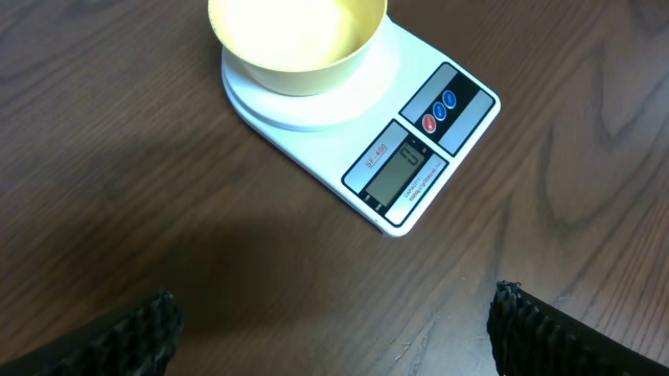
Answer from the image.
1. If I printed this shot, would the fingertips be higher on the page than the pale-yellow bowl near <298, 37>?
no
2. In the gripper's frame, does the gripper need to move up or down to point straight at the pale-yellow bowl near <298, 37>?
up
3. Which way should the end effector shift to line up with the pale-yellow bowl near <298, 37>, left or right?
left
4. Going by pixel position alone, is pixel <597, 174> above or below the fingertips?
above
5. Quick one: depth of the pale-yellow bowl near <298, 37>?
~26.3 cm
